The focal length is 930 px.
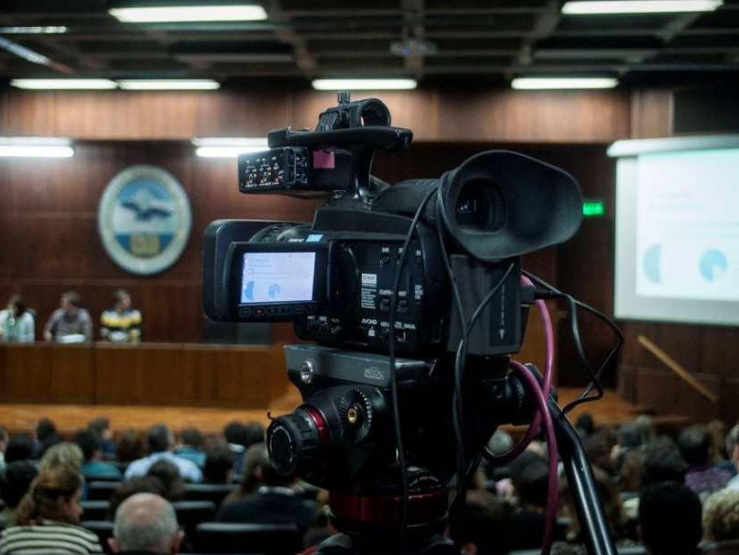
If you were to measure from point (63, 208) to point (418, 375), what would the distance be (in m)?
10.7

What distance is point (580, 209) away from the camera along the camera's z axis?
4.42ft

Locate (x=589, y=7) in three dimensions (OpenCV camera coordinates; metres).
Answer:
(1.59, -1.95, 6.72)

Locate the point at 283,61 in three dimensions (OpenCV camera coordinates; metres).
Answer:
(-0.83, -2.07, 8.92)

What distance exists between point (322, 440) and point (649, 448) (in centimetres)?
374

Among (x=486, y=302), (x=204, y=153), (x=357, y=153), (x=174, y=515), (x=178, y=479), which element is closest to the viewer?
(x=486, y=302)

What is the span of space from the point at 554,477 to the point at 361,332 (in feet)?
1.24

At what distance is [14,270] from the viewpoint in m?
11.3

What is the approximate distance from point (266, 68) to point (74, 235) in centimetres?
356

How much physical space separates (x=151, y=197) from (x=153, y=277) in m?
0.95

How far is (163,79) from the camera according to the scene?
969cm

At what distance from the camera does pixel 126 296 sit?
33.3 ft

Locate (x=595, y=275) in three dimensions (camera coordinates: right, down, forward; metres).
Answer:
(2.67, -0.03, 10.94)

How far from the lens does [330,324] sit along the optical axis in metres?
1.45

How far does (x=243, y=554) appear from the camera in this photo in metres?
3.57

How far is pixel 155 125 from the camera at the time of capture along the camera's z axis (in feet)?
33.7

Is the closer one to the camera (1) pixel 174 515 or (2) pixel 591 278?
(1) pixel 174 515

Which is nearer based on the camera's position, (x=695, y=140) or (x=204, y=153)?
(x=695, y=140)

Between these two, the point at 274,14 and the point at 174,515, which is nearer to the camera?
the point at 174,515

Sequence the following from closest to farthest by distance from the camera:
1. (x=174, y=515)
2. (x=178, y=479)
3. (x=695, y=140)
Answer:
1. (x=174, y=515)
2. (x=178, y=479)
3. (x=695, y=140)

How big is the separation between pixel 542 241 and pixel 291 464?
49cm

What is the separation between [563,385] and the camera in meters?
10.8

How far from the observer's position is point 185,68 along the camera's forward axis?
9589mm
